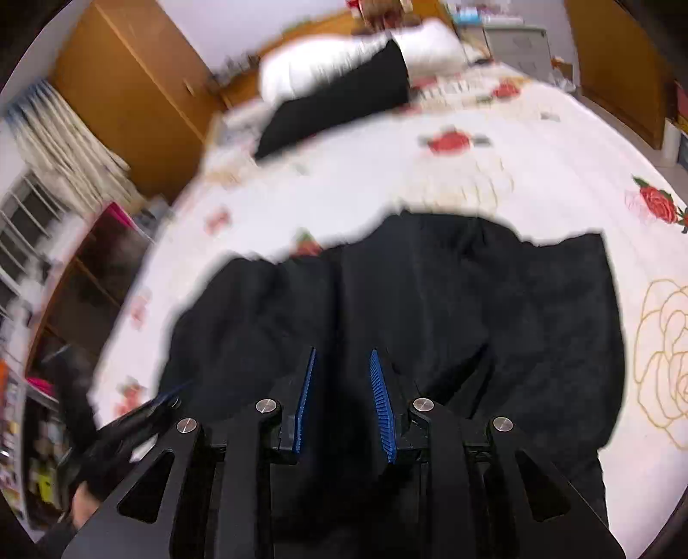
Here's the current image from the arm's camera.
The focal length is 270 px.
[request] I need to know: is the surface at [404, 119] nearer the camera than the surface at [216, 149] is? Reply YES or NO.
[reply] YES
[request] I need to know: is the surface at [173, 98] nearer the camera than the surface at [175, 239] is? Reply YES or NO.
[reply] NO
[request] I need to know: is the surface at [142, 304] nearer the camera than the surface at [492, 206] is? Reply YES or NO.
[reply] NO
